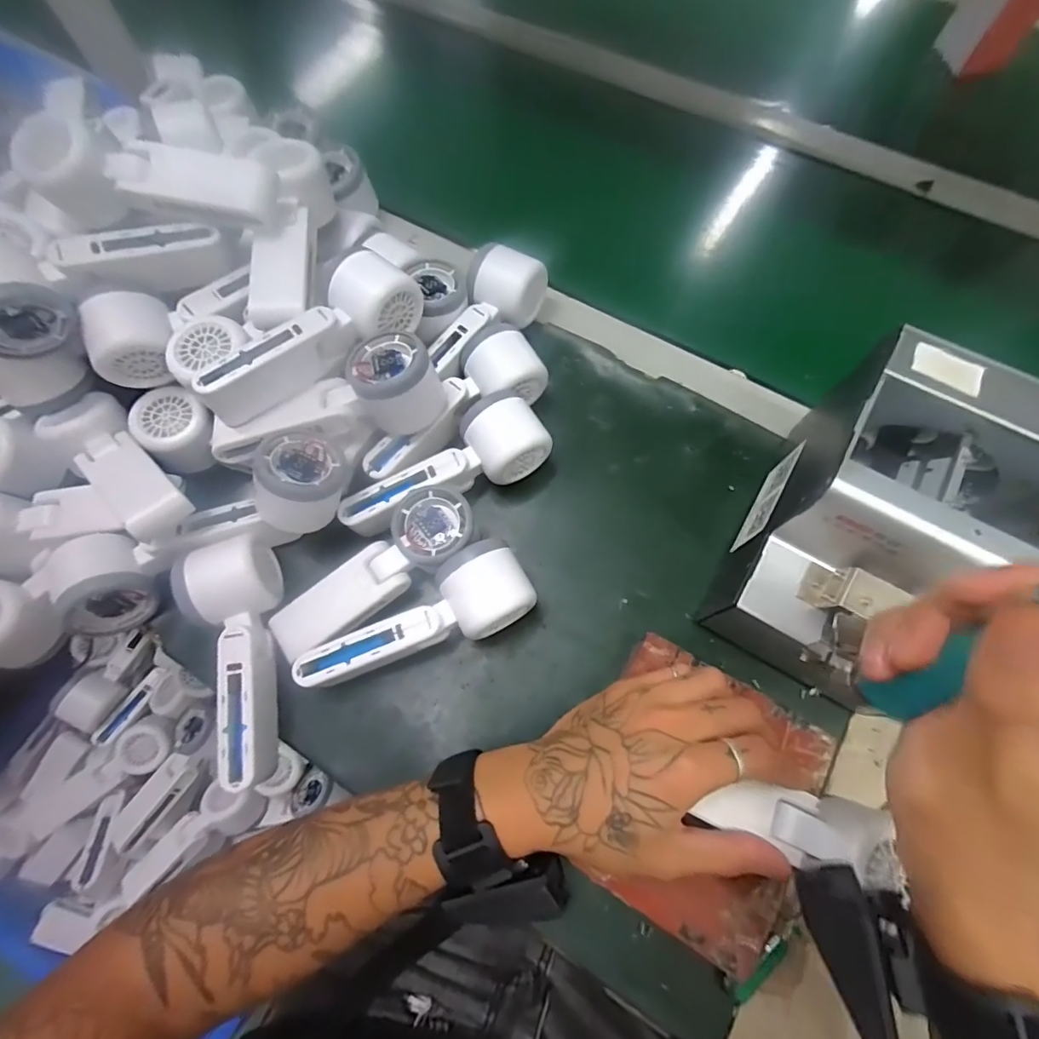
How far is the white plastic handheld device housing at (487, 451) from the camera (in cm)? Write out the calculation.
Edges: (361, 535), (533, 410)
Physical size ≈ 16.7 cm
Size in pixels = √((533 − 361)² + (535 − 410)²) = 213 px
Focal length ≈ 510 px
Depth = focal length × physical size / size in pixels = 510 × 16.7 / 213 = 40.0 cm
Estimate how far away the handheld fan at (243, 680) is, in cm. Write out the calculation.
Edges: (209, 544), (266, 781)
Physical size ≈ 16.9 cm
Size in pixels = √((266 − 209)² + (781 − 544)²) = 244 px
Depth = focal length × physical size / size in pixels = 510 × 16.9 / 244 = 35.3 cm
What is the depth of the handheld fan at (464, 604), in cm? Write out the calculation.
Edges: (300, 687), (511, 550)
Physical size ≈ 17.7 cm
Size in pixels = √((511 − 300)² + (687 − 550)²) = 252 px
Depth = focal length × physical size / size in pixels = 510 × 17.7 / 252 = 35.8 cm
